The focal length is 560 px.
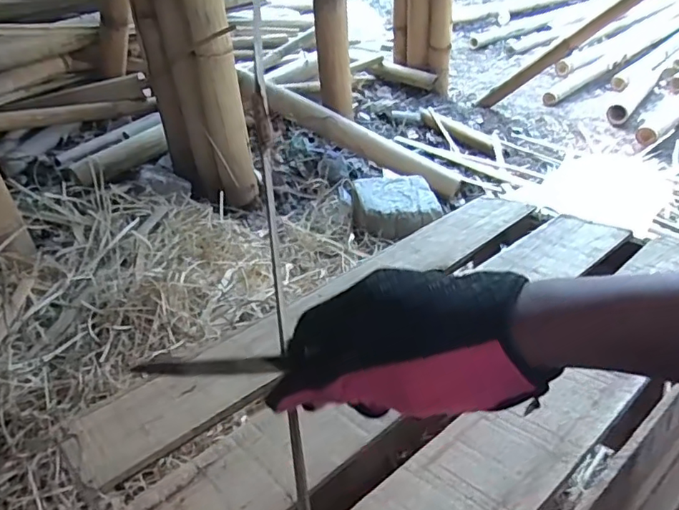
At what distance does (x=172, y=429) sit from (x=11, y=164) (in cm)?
134.2

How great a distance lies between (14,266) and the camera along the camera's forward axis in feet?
3.480

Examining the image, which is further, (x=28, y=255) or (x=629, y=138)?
(x=629, y=138)

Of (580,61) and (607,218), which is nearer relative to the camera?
(607,218)

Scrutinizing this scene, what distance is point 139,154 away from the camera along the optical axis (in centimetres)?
151.6

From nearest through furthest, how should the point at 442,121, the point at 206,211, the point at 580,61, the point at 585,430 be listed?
the point at 585,430 → the point at 206,211 → the point at 442,121 → the point at 580,61

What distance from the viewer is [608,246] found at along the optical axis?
61.5cm

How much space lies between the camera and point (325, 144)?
1717 millimetres

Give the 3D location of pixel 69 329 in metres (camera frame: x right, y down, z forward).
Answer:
(-0.450, 0.125, 0.975)

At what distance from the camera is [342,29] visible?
1.650m

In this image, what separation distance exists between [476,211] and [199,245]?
0.657 meters

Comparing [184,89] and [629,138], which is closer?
[184,89]

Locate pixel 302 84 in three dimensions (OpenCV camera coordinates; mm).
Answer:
(-116, -541, 1808)

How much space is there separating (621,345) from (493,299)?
2.81 inches

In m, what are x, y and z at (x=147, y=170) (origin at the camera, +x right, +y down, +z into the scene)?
(-0.467, -0.207, 1.409)

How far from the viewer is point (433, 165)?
157.2cm

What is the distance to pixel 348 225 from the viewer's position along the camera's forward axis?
53.40 inches

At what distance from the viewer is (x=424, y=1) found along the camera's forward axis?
1.894 meters

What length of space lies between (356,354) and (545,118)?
6.136ft

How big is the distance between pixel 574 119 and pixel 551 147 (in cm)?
32.9

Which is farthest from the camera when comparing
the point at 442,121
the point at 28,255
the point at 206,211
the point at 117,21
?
the point at 442,121

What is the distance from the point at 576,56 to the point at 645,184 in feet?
4.260

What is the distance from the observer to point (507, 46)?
8.638 feet
